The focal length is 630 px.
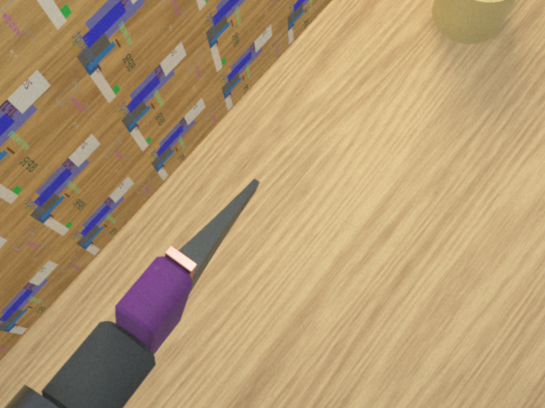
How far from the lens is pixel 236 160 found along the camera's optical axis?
0.723m

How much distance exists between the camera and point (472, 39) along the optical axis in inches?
29.04

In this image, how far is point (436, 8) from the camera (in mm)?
739

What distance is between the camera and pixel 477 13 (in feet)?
2.258

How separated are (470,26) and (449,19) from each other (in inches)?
1.01

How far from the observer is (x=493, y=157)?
0.708 metres

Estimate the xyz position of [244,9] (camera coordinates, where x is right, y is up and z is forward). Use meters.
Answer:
(-0.059, 0.414, 1.332)

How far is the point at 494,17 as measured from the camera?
0.696 metres

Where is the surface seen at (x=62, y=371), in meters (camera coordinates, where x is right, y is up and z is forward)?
(-0.117, -0.094, 0.353)

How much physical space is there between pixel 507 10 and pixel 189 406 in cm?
55.3

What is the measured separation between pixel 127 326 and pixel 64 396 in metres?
0.048

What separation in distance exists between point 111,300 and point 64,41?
0.448 metres

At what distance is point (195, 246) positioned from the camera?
0.386m

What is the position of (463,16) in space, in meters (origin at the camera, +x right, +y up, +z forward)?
(0.215, 0.211, 0.701)

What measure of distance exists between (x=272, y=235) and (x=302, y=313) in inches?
3.62

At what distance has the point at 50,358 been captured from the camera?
671 millimetres

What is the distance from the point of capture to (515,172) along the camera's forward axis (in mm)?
702
